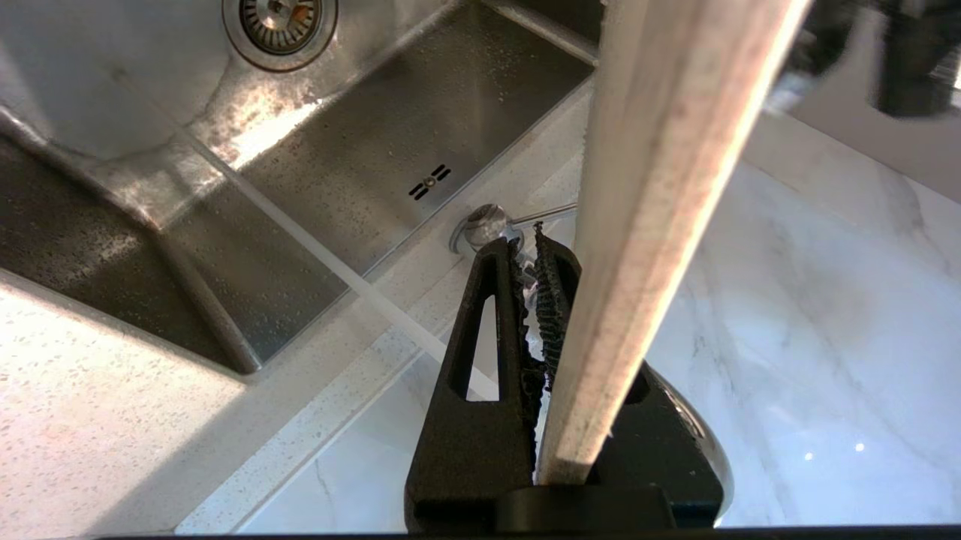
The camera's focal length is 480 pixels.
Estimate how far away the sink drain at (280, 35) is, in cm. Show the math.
Physical span ≈ 10.2 cm
Edges: (228, 35), (331, 35)
Apparent span = 331 − 228 = 103 px
Depth = focal length × physical span / apparent span = 480 × 10.2 / 103 = 47.5 cm
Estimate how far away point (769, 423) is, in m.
0.467
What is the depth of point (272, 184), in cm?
50.8
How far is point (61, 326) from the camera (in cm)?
25.2
